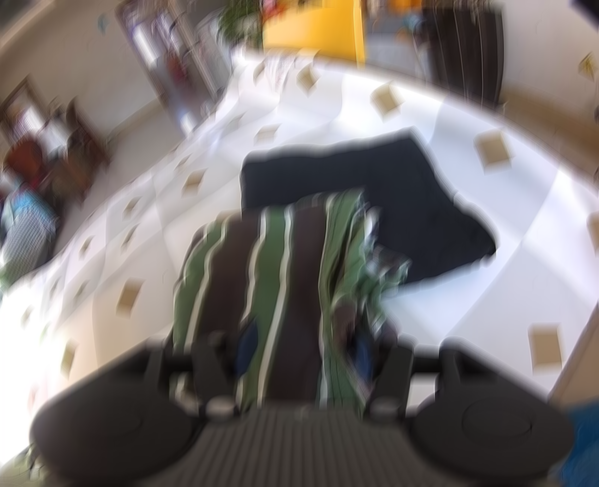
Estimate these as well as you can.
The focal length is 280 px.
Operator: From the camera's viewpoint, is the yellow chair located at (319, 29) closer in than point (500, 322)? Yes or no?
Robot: no
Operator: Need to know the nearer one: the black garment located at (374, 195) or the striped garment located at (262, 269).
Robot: the striped garment
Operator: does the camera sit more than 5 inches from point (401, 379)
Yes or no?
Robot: no
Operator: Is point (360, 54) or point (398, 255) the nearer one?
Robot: point (398, 255)
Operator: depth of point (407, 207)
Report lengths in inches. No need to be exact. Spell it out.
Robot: eleven inches
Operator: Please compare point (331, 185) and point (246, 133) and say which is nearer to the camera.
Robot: point (331, 185)
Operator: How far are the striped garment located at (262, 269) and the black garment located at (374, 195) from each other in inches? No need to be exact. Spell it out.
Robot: six inches
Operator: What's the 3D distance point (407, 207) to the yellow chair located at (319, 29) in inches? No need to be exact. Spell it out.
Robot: seventeen inches
